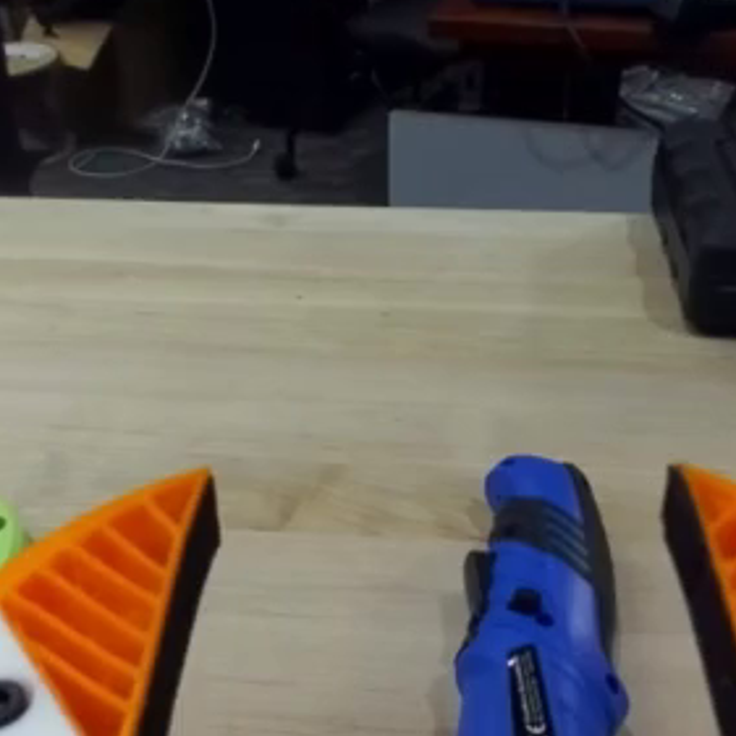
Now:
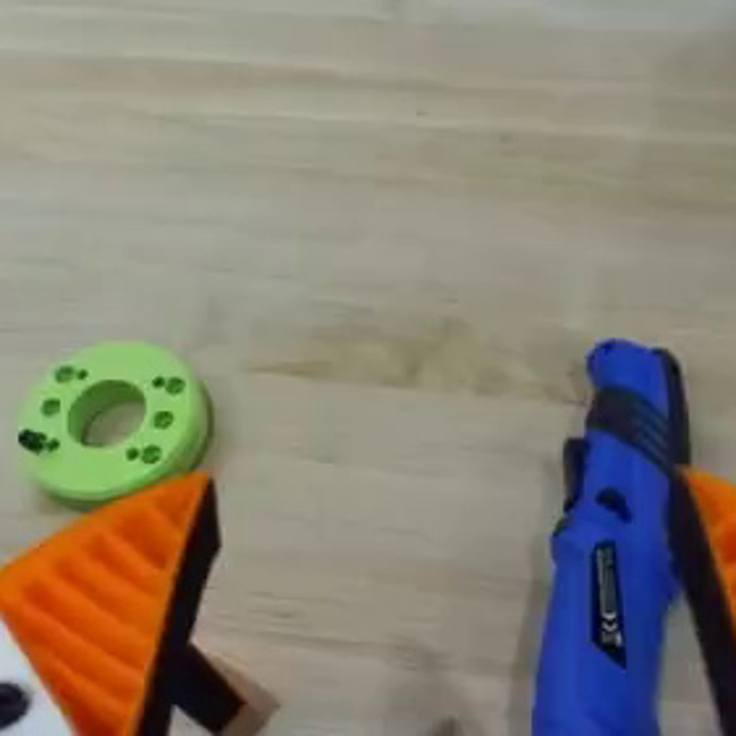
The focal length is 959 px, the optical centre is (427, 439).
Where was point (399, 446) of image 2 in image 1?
[267, 590]
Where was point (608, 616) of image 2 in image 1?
[535, 730]
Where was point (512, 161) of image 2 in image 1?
[394, 331]
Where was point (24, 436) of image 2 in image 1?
out of view
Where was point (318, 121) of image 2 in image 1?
[191, 304]
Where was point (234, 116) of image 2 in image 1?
[102, 301]
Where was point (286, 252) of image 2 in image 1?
[147, 411]
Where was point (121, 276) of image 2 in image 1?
out of view
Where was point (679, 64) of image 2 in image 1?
[555, 258]
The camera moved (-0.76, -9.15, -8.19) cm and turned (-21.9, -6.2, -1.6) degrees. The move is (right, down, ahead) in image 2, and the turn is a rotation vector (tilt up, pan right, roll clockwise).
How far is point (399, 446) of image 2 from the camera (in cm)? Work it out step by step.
Same point in image 1: (267, 590)
Lens distortion: small
Without the rotation = (267, 590) rotated by (21.9, 6.2, 1.6) degrees = (373, 215)
Shift in y = 215 - 446 = -231 px
Pixels from centre = 215 - 439 = -224 px
Depth = (focal length * move down - pixels from centre * move ahead) / shift = (959 * (-9.15) - (-224) * (-8.19)) / (-231) = (-8774.85 - 1834.56) / (-231) = -10609.41 / (-231) = 45.9 cm
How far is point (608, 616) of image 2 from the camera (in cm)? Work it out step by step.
Same point in image 1: (535, 730)
Lens distortion: small
Without the rotation = (535, 730) rotated by (21.9, 6.2, 1.6) degrees = (633, 360)
Shift in y = 360 - 616 = -256 px
Pixels from centre = 360 - 439 = -79 px
Depth = (focal length * move down - pixels from centre * move ahead) / shift = (959 * (-9.15) - (-79) * (-8.19)) / (-256) = (-8774.85 - 647.01) / (-256) = -9421.86 / (-256) = 36.8 cm
